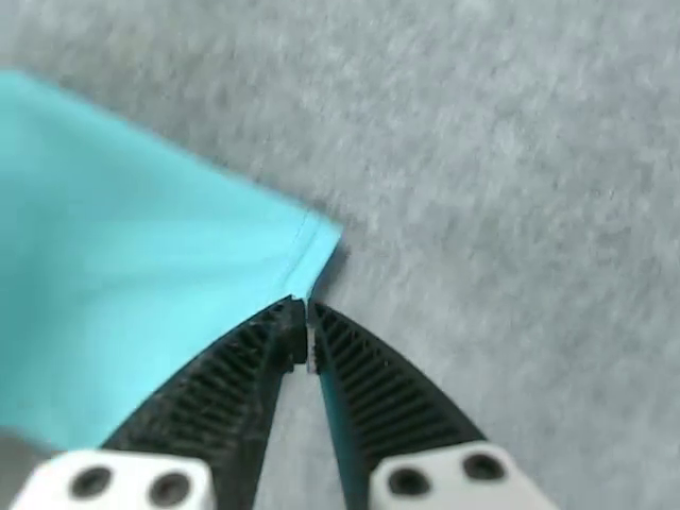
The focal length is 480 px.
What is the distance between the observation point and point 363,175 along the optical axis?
236 millimetres

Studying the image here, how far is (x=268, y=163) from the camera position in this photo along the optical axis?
23.1 cm

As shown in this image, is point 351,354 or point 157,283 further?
point 157,283

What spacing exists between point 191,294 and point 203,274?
1.1cm

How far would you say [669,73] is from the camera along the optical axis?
0.816 ft

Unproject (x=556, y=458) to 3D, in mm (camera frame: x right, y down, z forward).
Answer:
(122, 116, 267)

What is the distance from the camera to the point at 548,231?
25.0cm

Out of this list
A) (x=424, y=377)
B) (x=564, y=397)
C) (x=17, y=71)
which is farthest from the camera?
(x=564, y=397)

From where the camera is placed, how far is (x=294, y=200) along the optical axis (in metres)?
0.23

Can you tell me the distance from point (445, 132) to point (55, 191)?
185 millimetres

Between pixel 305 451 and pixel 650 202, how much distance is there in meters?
0.22

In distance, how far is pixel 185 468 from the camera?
74mm

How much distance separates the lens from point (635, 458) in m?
0.28

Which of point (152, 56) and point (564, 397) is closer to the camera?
point (152, 56)

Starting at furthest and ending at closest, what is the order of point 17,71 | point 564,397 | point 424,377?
point 564,397 → point 17,71 → point 424,377

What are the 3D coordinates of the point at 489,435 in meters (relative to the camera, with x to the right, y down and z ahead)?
(0.083, 0.100, 0.260)

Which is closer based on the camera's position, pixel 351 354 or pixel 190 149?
pixel 351 354

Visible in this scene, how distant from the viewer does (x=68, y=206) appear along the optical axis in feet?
0.73

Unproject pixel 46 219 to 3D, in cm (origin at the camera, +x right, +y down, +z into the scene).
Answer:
(-13.3, -1.3, 22.3)

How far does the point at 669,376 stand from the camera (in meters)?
0.27

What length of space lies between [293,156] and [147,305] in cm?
9.8

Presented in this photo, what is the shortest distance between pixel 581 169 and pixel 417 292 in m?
0.11

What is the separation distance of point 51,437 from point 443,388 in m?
0.19
